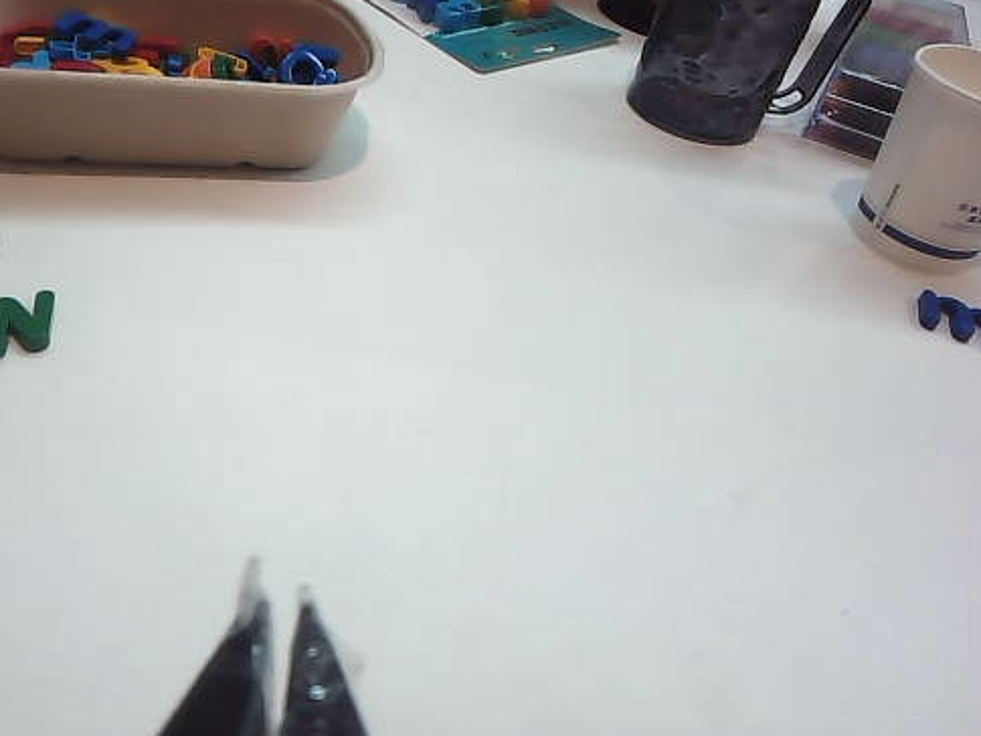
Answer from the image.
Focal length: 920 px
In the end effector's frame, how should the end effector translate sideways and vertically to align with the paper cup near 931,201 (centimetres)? right by 25.0 cm, then down by 10.7 cm
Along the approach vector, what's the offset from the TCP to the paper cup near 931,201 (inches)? 11.8 in
